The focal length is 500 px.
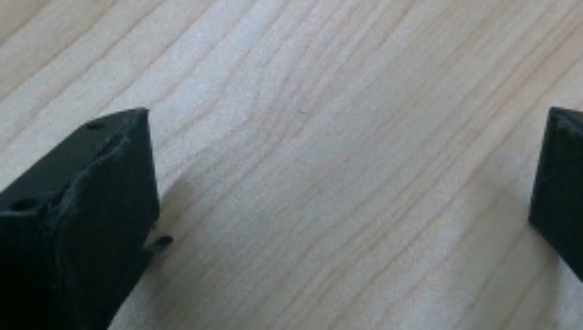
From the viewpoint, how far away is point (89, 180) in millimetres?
68

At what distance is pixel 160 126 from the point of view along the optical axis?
110 millimetres

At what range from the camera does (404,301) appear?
9.4 cm

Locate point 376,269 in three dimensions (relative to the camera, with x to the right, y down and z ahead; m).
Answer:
(0.017, 0.020, 0.097)

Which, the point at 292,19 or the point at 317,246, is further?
the point at 292,19

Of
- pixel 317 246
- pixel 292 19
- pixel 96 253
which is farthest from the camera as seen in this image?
pixel 292 19

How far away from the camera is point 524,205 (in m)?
0.101

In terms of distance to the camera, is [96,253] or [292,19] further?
[292,19]

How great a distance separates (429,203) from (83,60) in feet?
0.281

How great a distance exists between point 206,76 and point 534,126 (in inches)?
2.96

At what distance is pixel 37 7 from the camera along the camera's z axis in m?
0.124

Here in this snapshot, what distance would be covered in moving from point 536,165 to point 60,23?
116mm

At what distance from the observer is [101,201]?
0.071 meters

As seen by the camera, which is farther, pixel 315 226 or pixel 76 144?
pixel 315 226

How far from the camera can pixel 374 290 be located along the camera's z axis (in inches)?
3.74

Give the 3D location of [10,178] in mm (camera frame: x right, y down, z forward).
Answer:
(-59, 3, 106)

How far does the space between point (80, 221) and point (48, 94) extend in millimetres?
60

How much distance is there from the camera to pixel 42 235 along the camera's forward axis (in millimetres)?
59

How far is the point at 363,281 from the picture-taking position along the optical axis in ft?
0.315

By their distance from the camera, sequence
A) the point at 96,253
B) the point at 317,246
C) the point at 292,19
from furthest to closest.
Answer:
1. the point at 292,19
2. the point at 317,246
3. the point at 96,253

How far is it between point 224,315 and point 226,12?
7.2 cm

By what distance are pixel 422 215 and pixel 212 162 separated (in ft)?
0.148

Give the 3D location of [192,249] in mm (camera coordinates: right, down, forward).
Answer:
(-20, 17, 99)
